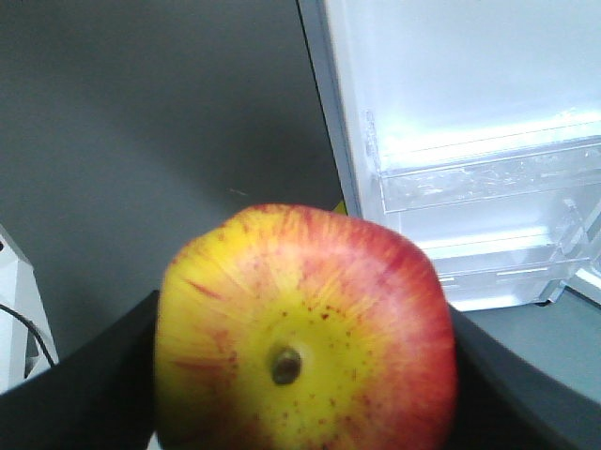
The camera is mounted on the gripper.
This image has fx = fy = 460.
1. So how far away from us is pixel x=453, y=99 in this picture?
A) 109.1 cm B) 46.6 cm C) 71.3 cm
B)
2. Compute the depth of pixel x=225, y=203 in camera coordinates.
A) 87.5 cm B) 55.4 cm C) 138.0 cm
C)
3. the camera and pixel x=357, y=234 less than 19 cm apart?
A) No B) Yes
B)
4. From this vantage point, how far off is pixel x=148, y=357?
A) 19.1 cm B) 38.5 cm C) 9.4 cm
C)
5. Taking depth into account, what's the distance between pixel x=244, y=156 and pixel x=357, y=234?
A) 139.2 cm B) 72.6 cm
A)
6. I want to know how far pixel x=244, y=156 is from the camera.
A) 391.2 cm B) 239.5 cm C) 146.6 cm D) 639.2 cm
C)
